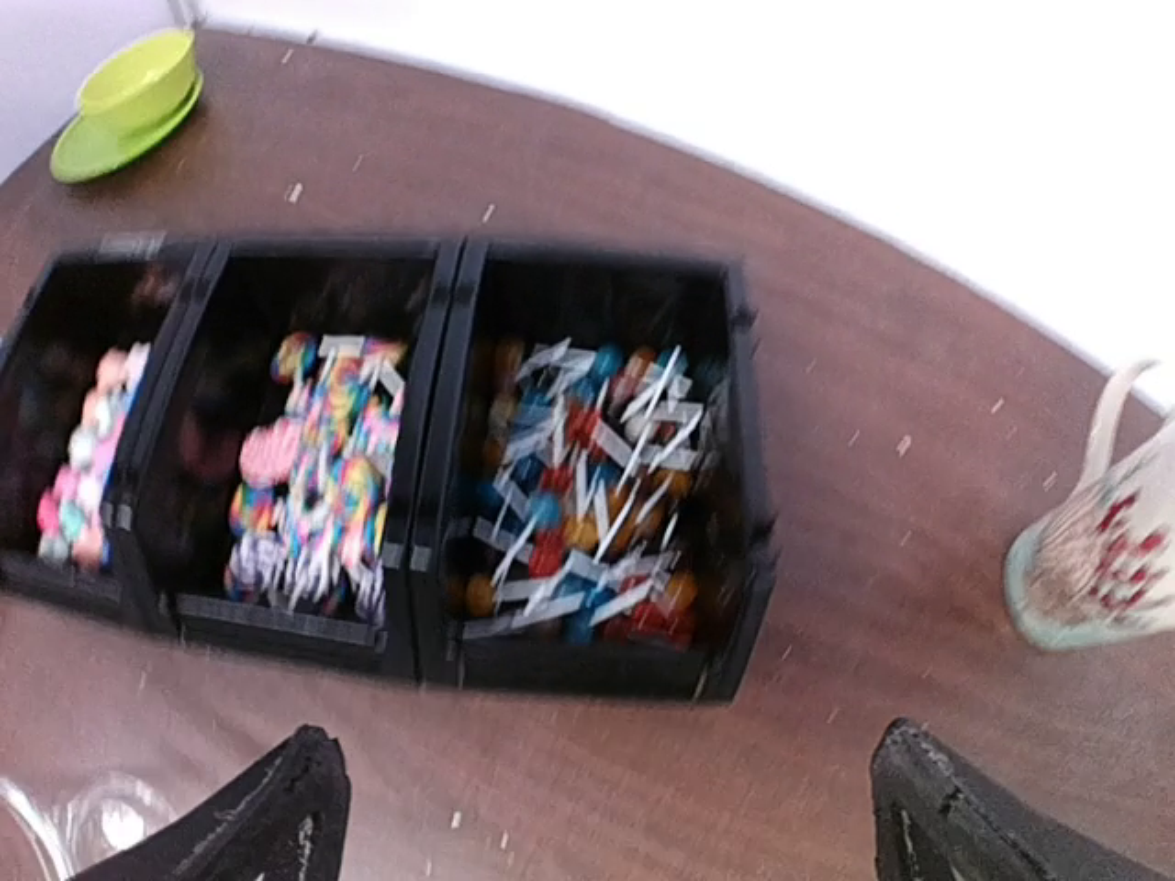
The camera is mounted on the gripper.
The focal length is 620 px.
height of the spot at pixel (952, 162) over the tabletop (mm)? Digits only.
67

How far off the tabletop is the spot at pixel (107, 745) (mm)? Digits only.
0

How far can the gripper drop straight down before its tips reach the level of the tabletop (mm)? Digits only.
166

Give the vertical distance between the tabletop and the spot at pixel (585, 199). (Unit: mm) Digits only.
0

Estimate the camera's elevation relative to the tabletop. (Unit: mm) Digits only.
272

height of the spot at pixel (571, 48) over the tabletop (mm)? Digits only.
33

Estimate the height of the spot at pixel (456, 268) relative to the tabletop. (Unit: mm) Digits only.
80

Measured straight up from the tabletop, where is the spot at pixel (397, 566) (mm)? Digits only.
76

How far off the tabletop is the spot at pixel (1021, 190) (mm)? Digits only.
76

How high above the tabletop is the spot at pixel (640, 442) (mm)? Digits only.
22

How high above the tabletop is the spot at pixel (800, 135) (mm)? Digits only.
32

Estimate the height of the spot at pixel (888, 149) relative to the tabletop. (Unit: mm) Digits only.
53

